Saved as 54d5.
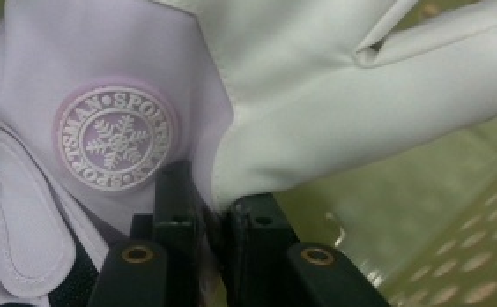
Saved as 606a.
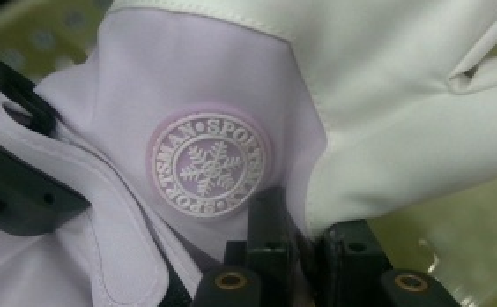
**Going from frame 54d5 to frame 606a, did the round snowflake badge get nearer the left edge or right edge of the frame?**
right edge

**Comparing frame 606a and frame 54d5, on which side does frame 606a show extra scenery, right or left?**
left

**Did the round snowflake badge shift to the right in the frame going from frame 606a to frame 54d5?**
no

